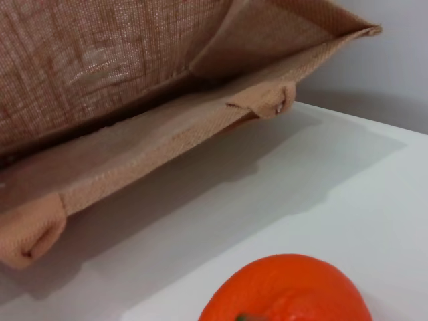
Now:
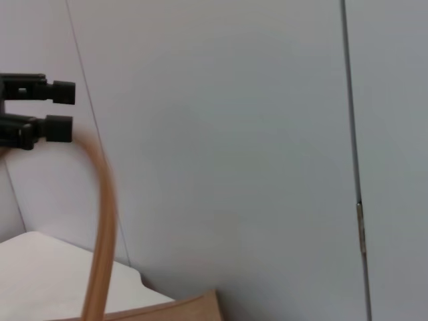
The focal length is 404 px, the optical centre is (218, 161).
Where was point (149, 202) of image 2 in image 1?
out of view
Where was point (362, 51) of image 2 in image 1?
out of view
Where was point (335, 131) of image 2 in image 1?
out of view
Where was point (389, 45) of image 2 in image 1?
out of view
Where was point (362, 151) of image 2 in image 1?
out of view
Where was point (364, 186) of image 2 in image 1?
out of view
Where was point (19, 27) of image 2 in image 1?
out of view
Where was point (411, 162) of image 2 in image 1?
out of view
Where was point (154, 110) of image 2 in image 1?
out of view
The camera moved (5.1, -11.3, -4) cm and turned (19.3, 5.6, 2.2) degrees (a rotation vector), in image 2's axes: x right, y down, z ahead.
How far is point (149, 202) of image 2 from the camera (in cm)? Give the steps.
Same point in image 1: out of view, so can't triangulate
Estimated depth ≈ 60.4 cm
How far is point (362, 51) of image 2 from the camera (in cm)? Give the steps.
Same point in image 1: out of view, so can't triangulate
Estimated depth ≈ 33.3 cm
